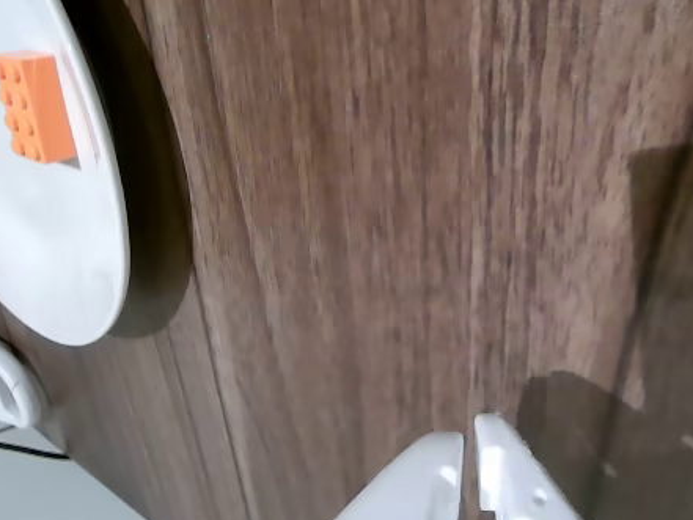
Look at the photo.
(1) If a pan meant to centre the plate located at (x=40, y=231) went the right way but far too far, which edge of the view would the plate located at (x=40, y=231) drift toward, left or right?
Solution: Right
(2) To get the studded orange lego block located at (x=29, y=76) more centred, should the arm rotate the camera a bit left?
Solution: Yes
